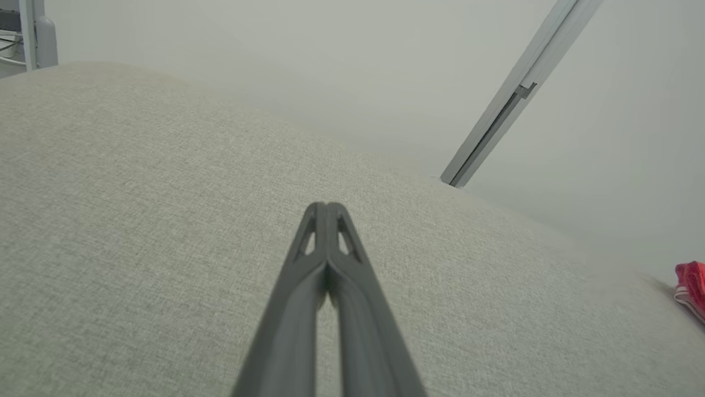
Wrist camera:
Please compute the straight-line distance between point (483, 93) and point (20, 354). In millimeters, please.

744 mm

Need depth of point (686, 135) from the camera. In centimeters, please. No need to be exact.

68 cm

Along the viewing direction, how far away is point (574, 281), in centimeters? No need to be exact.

37 cm

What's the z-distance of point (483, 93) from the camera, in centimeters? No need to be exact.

68 cm

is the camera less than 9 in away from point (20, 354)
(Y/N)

Y

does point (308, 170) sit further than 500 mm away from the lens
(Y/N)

N

